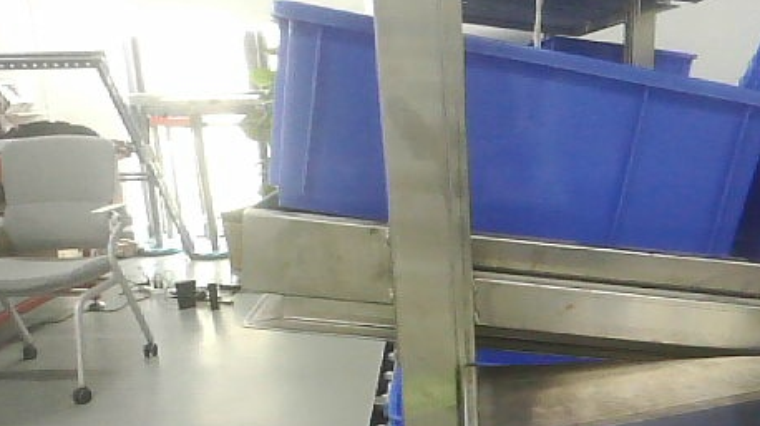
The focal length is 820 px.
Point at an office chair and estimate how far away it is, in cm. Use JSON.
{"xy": [38, 219], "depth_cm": 270.0}
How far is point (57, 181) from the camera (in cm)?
273.5
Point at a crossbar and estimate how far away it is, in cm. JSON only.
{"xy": [686, 287], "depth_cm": 70.6}
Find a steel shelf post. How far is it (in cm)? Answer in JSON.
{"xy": [428, 219], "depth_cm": 62.2}
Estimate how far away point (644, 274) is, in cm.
70.2
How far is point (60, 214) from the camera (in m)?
2.734
